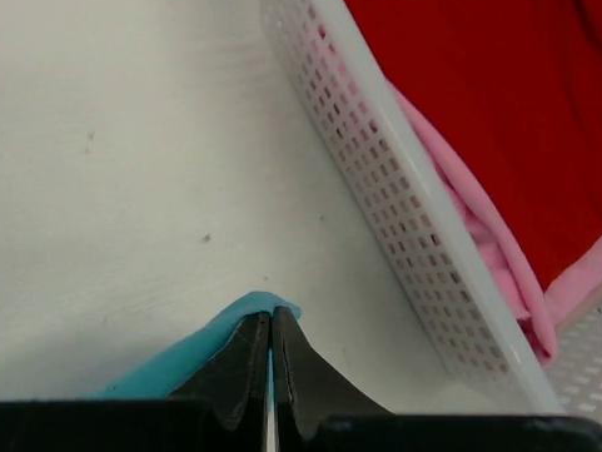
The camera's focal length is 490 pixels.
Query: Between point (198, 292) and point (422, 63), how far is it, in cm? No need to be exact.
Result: 18 cm
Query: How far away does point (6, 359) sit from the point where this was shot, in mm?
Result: 219 mm
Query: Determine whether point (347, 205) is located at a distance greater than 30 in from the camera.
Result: Nope
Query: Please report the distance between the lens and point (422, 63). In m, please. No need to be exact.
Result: 0.29 m
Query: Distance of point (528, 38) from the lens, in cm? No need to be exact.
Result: 33 cm
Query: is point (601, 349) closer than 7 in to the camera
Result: Nope
